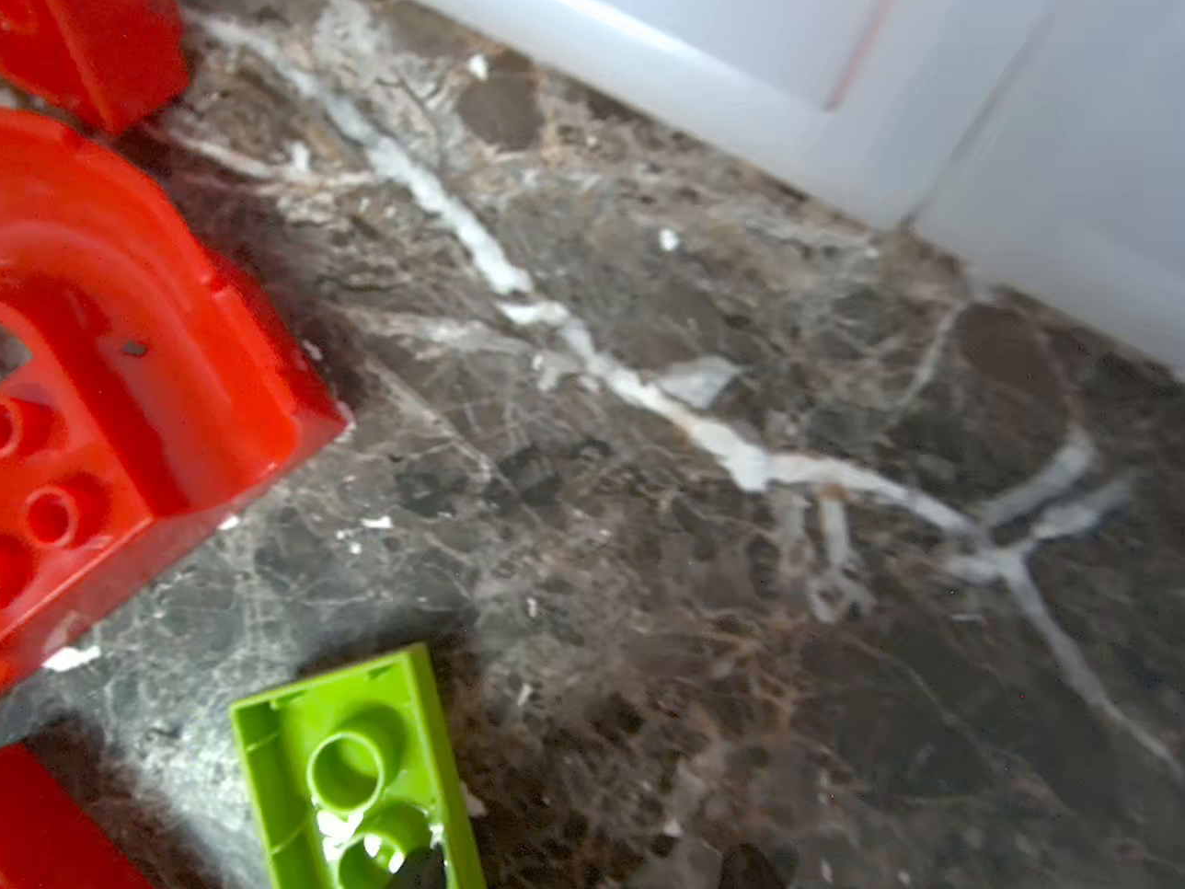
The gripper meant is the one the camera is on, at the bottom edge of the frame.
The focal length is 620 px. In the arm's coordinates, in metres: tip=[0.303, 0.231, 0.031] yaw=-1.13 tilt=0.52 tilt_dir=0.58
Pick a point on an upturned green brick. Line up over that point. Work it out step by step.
Upturned green brick: pixel (360, 794)
Spot straight below the gripper: (578, 826)
Gap right in the image ≈ -0.039 m
Gap up in the image ≈ 0.007 m
Image right, in the arm's axes = (cos(yaw), sin(yaw)) = (cos(-1.13), sin(-1.13)) = (0.427, -0.904)
Image up, in the arm's axes = (-sin(yaw), cos(yaw)) = (0.904, 0.427)
Move = gap right × image right + gap up × image up = -0.039 × (0.427, -0.904) + 0.007 × (0.904, 0.427) = (-0.010, 0.038) m
Goal = tip + move = (0.303, 0.231) + (-0.010, 0.038) = (0.293, 0.269) m
Length of the move = √((-0.010)² + 0.038²) = 0.039 m
Lined up before the move (within 0.02 m)? 0.039 ≥ 0.02, so no
